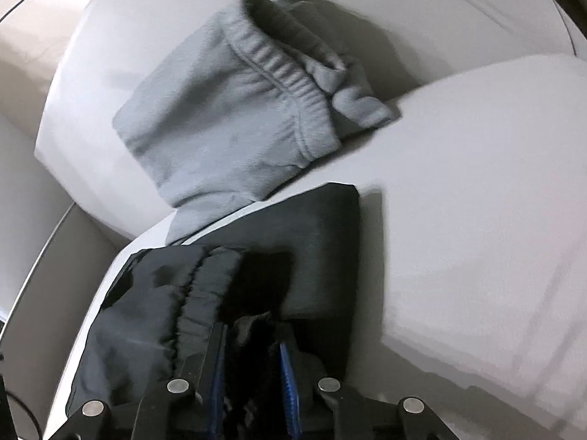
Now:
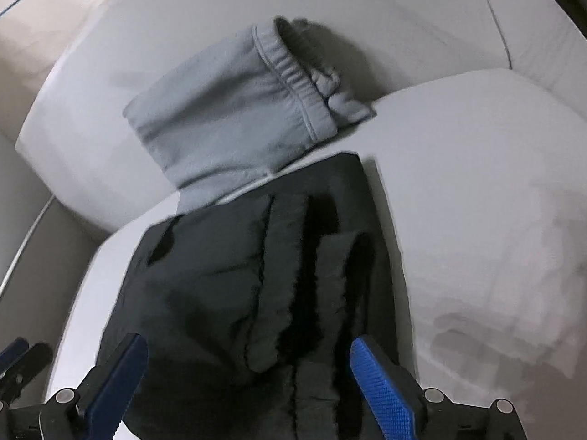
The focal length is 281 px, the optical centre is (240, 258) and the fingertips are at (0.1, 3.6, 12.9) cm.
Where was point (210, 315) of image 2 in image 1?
[131, 387]
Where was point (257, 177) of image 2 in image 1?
[244, 204]
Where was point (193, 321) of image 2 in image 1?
[119, 391]
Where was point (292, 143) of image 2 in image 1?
[277, 162]
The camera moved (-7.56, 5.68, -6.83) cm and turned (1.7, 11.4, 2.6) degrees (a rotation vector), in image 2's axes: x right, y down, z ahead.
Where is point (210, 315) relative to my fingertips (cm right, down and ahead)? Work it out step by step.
In image 1: (131, 387)
Lens distortion: too large to triangulate
Depth ≈ 19.8 cm
Right of the camera = (x − centre x) × depth ÷ focal length = (210 − 240) × 19.8 ÷ 281 = -2.1 cm
Down from the camera = (y − centre y) × depth ÷ focal length = (315 − 258) × 19.8 ÷ 281 = 4.0 cm
Offset = (right, down, depth) − fingertips = (-2.1, 4.0, 19.8) − (0.1, 3.6, 12.9) = (-2.2, 0.4, 6.9) cm
Would closing now pinch that exact spot? no
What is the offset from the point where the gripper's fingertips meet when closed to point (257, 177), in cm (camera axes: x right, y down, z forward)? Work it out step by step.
In image 1: (244, 204)
Lens distortion: small
Without the rotation = (244, 204) rotated by (-1.7, -11.4, -2.6) degrees = (185, 213)
Disparity in x = 185 − 257 = -72 px
Pixels from centre = 185 − 240 = -55 px
Depth = (focal length × move right − pixels from centre × move ahead) ÷ disparity = (281 × (-7.56) − (-55) × (-6.83)) ÷ (-72) = (-2124.36 − 375.65) ÷ (-72) = -2500.01 ÷ (-72) = 34.7 cm
Right of the camera ≈ 2.2 cm
Down from the camera ≈ -10.3 cm
Offset = (right, down, depth) − fingertips = (2.2, -10.3, 34.7) − (0.1, 3.6, 12.9) = (2.1, -13.9, 21.8) cm
Would closing now pinch that exact spot? no
